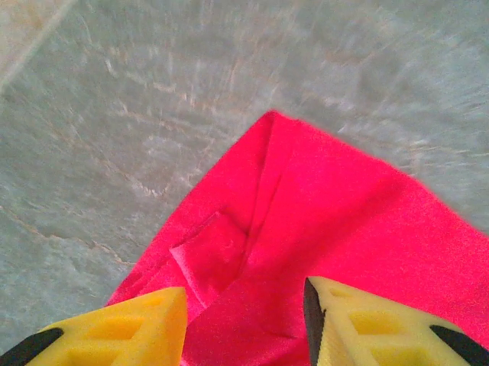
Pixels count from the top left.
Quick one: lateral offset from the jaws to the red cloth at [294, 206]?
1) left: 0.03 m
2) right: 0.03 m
2) right: 0.03 m
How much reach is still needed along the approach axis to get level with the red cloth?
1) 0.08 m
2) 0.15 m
1) 0.08 m
